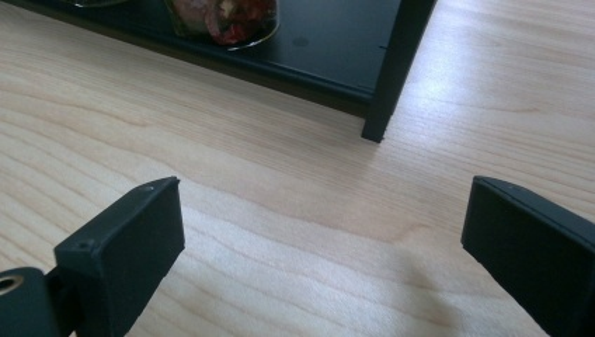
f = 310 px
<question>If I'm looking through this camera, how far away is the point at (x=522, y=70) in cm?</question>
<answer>18.6 cm.</answer>
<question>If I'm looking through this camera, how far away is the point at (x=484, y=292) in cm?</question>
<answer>10.7 cm.</answer>
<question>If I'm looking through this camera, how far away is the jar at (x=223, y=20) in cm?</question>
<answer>16.2 cm.</answer>
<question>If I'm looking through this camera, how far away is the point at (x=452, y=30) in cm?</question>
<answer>21.3 cm.</answer>
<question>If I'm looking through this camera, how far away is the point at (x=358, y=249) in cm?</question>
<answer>11.5 cm.</answer>
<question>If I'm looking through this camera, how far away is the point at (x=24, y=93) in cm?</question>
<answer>16.2 cm.</answer>
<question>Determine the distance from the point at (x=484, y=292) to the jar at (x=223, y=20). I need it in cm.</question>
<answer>17.1 cm.</answer>
